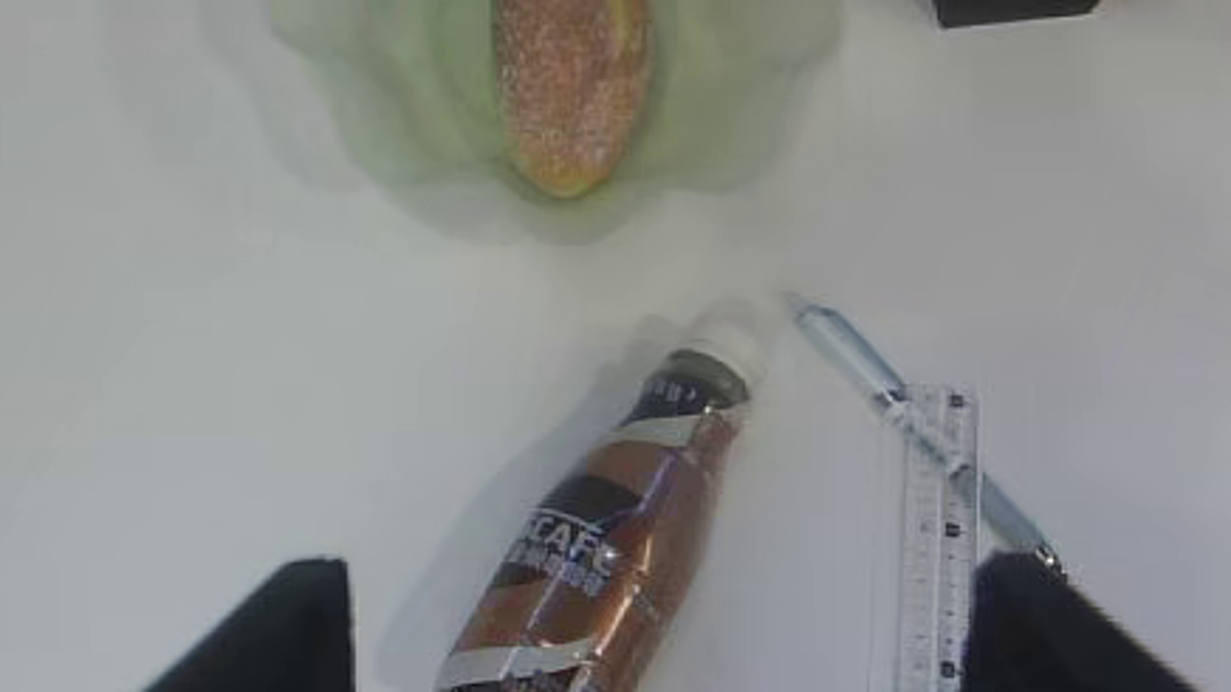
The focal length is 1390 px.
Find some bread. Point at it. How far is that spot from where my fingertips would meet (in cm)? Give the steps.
Where the fingertips would meet: at (661, 656), depth: about 12.0 cm
Bread: at (571, 12), depth: about 50.9 cm
Forward = object depth - fingertip depth = 50.9 - 12.0 = 38.9 cm
Right of the fingertips: about -2.5 cm
Down from the fingertips: about -13.4 cm
Straight-line distance = sqrt(forward^2 + right^2 + down^2) = sqrt(38.9^2 + (-2.5)^2 + (-13.4)^2) = 41.2 cm
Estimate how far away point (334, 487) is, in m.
0.500
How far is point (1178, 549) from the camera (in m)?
0.532
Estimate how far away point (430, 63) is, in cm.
56.6
